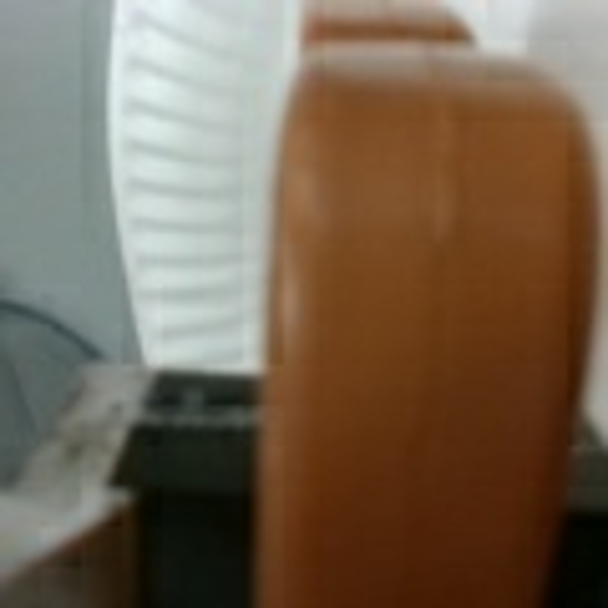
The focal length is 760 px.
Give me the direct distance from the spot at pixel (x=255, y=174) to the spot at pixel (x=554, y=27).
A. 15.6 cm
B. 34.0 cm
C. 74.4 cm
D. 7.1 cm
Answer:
D
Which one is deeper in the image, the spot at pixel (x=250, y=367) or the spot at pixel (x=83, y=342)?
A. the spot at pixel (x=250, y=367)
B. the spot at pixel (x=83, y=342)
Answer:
B
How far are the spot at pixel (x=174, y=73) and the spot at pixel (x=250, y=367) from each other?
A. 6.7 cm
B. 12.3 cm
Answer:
A
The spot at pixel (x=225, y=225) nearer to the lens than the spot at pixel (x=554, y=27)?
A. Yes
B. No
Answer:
B
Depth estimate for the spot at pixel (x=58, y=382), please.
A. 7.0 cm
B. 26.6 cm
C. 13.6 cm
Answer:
B
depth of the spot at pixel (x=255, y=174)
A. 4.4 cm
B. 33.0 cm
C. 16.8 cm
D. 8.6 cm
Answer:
C
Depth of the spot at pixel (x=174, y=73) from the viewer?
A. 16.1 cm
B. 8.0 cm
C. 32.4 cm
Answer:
A
